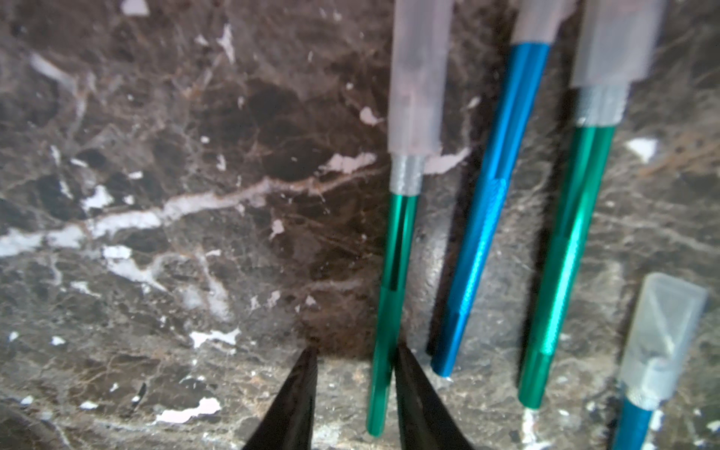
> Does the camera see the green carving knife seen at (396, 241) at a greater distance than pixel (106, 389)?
no
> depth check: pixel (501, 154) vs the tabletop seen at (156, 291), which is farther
the tabletop seen at (156, 291)
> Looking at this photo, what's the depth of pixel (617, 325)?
approximately 0.088 m
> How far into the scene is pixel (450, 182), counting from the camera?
approximately 0.072 m
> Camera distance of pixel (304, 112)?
approximately 0.067 m
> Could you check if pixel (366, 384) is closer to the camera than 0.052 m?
no
